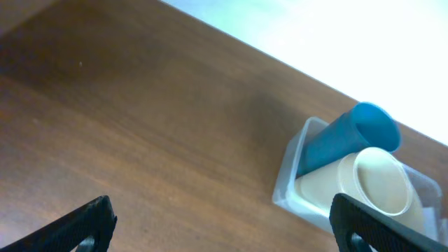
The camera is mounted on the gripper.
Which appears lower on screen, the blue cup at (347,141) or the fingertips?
the fingertips

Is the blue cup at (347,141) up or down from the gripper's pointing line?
down

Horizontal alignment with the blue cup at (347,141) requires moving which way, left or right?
right

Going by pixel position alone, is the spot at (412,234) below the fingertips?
yes

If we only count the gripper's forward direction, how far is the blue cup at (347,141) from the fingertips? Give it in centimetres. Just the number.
24.2

